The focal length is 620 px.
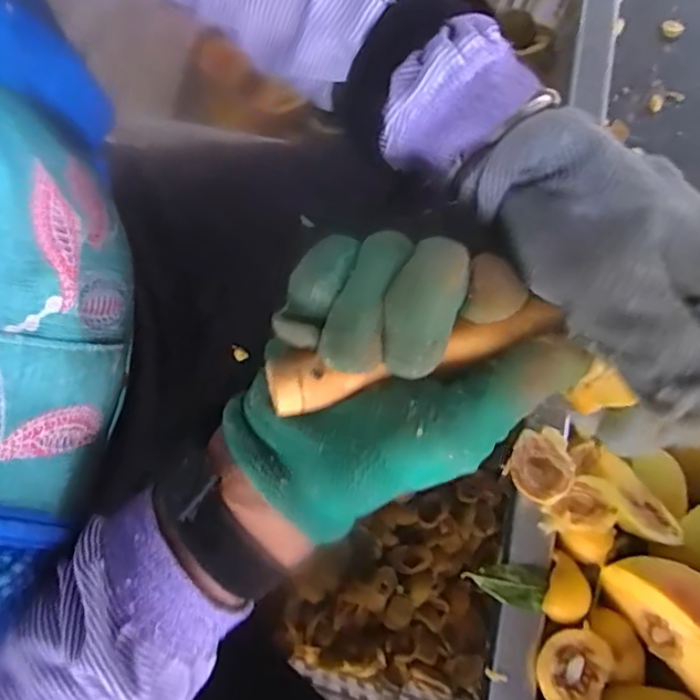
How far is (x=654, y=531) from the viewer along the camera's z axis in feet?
0.991

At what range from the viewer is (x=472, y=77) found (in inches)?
9.04

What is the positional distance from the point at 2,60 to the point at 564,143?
0.184 meters

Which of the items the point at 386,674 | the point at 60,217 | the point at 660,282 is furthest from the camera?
the point at 386,674

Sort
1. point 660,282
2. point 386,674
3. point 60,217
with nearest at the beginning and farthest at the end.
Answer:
1. point 660,282
2. point 60,217
3. point 386,674

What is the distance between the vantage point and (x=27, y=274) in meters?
0.211

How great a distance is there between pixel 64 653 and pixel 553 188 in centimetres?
24.0

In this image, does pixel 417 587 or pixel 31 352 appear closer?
pixel 31 352

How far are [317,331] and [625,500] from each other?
187mm

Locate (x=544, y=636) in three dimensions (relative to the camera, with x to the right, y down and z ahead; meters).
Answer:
(0.090, 0.133, 0.301)

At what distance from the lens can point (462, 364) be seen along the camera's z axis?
21.8 cm

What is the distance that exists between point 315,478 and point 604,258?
0.119 meters

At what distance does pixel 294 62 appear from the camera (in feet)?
0.846

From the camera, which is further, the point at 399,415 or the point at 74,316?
the point at 74,316

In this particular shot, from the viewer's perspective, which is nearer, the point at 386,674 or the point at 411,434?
the point at 411,434

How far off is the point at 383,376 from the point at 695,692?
0.215m

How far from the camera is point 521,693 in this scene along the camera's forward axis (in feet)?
0.976

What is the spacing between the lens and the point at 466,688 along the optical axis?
2.280ft

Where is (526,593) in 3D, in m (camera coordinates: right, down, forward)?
(0.083, 0.115, 0.305)

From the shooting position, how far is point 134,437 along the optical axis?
317 mm

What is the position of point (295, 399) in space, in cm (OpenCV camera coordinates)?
(-1.9, 1.6, 20.8)

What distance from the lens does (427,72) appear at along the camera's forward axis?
22.9 centimetres

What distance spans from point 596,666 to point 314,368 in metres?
0.204
